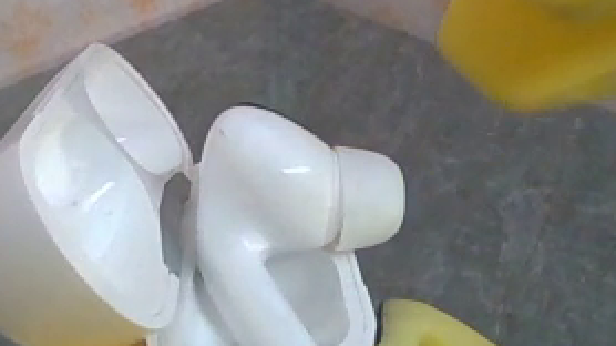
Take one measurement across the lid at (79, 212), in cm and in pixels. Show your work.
Real size ≈ 2.1 cm
Edge pixels: (4, 137), (173, 307)
Size in pixels = √((173 − 4)² + (307 − 137)²) = 240 px
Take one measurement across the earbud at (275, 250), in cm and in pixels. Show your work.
Real size ≈ 2.2 cm
Edge pixels: (238, 344), (319, 140)
Size in pixels = √((319 − 238)² + (344 − 140)²) = 219 px
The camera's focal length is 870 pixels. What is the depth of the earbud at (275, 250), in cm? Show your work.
Depth = focal length × real size ÷ size in pixels = 870 × 2.2 ÷ 219 = 8.7 cm
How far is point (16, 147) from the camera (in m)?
0.072
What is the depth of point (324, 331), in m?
0.080
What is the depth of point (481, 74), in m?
0.113
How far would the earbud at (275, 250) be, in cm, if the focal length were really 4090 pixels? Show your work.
Depth = focal length × real size ÷ size in pixels = 4090 × 2.2 ÷ 219 = 41.1 cm
